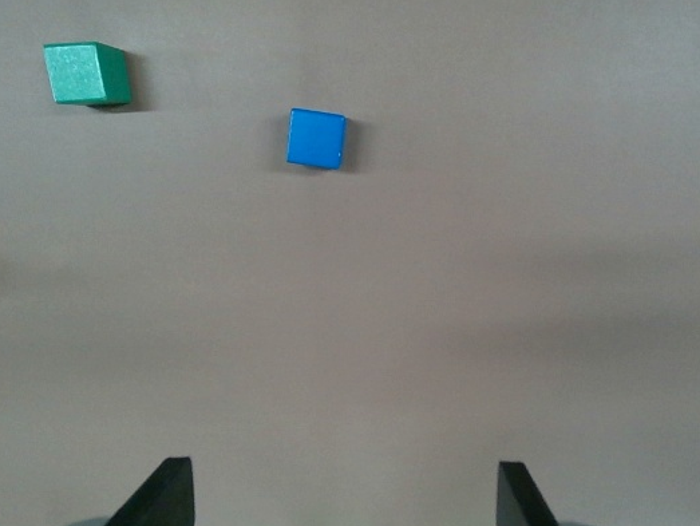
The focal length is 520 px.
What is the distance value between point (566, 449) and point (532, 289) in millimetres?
215

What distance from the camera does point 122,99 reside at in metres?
0.520

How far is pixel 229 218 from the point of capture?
56.6cm

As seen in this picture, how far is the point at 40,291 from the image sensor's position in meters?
0.600

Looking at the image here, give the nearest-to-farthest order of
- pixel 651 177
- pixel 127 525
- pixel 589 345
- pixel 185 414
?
pixel 127 525
pixel 651 177
pixel 589 345
pixel 185 414

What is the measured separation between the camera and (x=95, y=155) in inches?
21.98

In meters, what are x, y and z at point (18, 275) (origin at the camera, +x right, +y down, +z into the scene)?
(-0.367, 0.014, 0.596)

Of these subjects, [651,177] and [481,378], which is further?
[481,378]

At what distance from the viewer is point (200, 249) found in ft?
1.891

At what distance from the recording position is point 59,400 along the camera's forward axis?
2.077 feet

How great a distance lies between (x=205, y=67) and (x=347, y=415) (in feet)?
1.347

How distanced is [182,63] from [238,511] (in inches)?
20.98

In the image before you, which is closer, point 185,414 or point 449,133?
point 449,133

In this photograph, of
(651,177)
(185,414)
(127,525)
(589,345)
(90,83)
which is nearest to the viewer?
(127,525)

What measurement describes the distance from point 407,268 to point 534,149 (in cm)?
18.2

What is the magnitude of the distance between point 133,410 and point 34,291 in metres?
0.175

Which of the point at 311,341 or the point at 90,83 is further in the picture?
the point at 311,341

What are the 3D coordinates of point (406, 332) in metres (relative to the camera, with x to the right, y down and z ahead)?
(0.065, 0.079, 0.585)

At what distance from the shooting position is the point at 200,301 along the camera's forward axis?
1.941 ft

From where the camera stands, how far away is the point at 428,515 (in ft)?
2.116

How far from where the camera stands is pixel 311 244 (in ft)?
1.862

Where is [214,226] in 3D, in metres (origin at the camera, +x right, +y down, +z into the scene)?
(-0.144, -0.038, 0.569)

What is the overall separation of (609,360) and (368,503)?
1.135 ft
